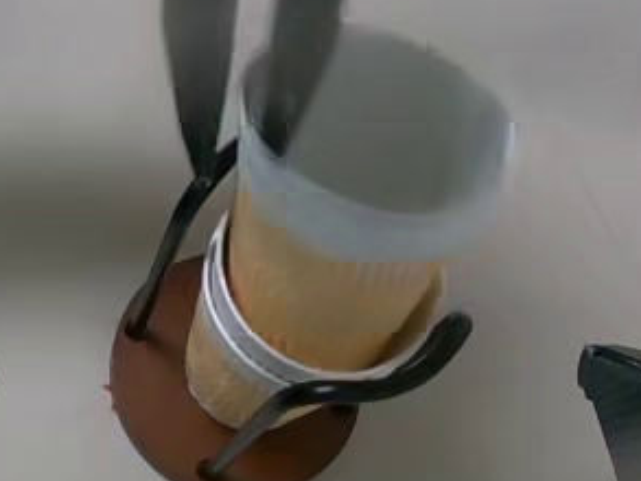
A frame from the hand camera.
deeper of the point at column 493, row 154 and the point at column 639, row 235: the point at column 639, row 235
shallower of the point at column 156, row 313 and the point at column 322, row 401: the point at column 322, row 401
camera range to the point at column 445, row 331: 9.7 inches
